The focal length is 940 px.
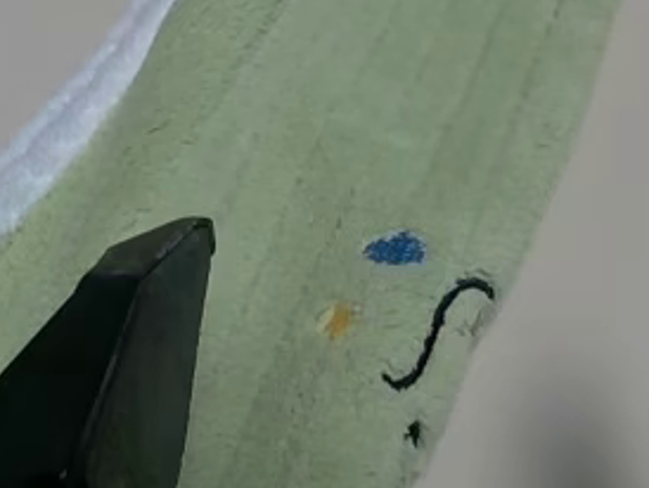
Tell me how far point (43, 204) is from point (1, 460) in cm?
13.5

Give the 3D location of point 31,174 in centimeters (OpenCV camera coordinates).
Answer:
(-6.5, -1.6, 21.4)

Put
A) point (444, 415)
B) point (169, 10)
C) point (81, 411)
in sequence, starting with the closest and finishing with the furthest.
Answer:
point (81, 411) < point (444, 415) < point (169, 10)

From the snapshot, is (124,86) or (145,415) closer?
(145,415)

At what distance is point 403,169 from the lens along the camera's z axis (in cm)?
20.7

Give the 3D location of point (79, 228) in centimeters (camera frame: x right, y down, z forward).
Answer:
(-5.1, -0.3, 20.2)

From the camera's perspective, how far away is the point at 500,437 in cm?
18.2

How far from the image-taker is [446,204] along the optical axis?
0.670 feet

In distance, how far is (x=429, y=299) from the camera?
19.3 cm

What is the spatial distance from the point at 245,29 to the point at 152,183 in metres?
0.047

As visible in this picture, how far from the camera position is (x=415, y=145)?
0.210m

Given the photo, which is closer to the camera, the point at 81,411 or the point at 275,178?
the point at 81,411

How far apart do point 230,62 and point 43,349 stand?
0.136m

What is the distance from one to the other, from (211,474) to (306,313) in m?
0.035

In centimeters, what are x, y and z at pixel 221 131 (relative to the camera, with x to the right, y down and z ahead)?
(-2.3, -2.5, 20.8)

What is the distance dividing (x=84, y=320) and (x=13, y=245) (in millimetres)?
113

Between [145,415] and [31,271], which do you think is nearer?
[145,415]

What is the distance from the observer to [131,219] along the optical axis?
0.198m

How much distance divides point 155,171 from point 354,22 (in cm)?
6.2

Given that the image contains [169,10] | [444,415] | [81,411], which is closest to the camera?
[81,411]

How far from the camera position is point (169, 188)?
201 mm

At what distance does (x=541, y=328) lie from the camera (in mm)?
194

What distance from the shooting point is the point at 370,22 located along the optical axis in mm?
227
